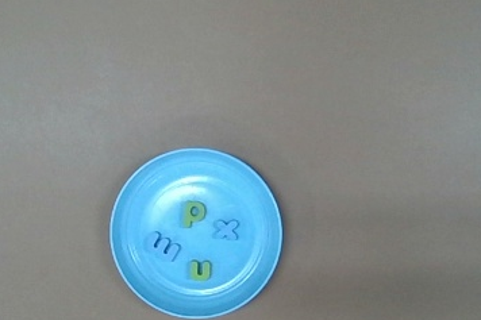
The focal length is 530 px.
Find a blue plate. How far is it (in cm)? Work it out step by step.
Pixel: (195, 224)
Edge pixels: (111, 233), (281, 233)
Size in the image = 281 - 111 = 170 px
Actual size ~ 19.8 cm
Depth = focal length * actual size / size in the image = 530 * 19.8 / 170 = 61.7 cm
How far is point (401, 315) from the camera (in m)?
0.638
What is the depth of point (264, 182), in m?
0.599
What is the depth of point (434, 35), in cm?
60.3
